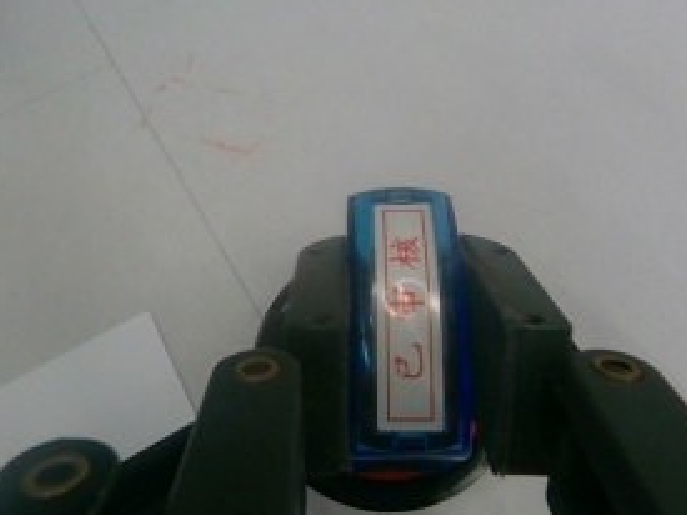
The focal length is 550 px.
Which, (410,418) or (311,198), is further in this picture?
(311,198)

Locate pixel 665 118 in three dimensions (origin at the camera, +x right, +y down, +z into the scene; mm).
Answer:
(112, -48, 184)

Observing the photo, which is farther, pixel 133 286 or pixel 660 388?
pixel 133 286

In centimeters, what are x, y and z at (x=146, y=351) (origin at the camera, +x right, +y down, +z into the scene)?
(-5.6, 2.7, 15.6)

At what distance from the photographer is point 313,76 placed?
0.196 metres

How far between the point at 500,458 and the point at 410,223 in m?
0.039

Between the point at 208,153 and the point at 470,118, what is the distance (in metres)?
0.090

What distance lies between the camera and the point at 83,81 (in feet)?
0.651

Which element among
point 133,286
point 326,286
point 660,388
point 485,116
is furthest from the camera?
point 485,116

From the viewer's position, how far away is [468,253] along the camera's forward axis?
3.73 inches

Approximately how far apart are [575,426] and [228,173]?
140 millimetres

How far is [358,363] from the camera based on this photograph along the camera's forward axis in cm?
8.5

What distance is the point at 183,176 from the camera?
0.180 m

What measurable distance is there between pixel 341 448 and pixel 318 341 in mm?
16

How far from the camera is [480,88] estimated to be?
191 millimetres

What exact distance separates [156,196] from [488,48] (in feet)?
0.426

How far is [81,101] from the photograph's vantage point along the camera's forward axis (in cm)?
19.5

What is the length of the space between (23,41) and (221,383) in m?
0.201

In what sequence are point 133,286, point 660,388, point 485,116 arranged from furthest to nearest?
1. point 485,116
2. point 133,286
3. point 660,388

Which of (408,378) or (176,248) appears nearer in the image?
(408,378)

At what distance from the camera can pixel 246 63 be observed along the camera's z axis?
7.84 inches

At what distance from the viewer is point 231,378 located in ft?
0.226

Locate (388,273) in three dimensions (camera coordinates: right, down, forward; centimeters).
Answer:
(0.7, 0.3, 8.9)
